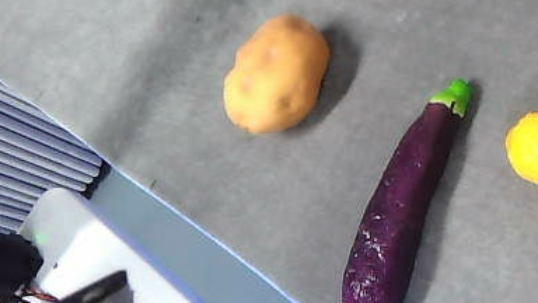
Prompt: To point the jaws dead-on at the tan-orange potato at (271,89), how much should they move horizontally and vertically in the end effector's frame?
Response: left 5.9 cm, down 3.9 cm

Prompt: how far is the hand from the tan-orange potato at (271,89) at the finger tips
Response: approximately 32.9 cm

